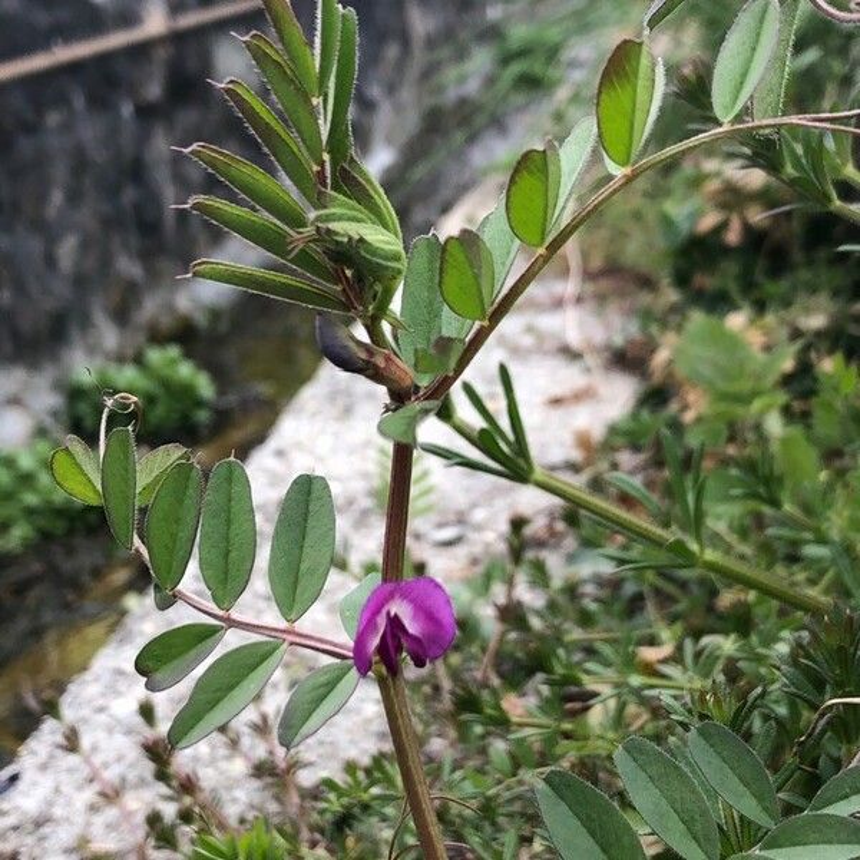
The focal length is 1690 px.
The plant stem at pixel 665,538 has a width of 0.1 inches.
The maximum extent of the sunlit leaf at pixel 301,545 is roughly 0.8 inches.
The sunlit leaf at pixel 301,545 lies at roughly 8.8 inches from the camera.
The sunlit leaf at pixel 301,545 and the thin branch at pixel 250,624 sit about 0.6 inches from each other.
The longest visible dimension of the green leaflet at pixel 343,91 is 0.8 inches.
From the viewpoint of this photo, the plant stem at pixel 665,538 is 10.1 inches away.
